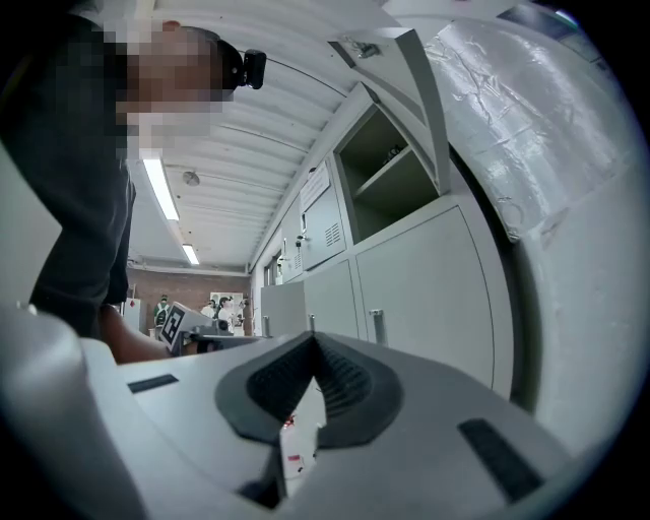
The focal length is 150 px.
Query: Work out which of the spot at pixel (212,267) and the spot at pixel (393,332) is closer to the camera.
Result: the spot at pixel (393,332)
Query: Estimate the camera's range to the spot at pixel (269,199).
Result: around 217.7 cm
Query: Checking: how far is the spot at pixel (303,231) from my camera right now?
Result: around 69.1 cm
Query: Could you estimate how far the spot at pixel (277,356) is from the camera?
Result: around 7.4 cm
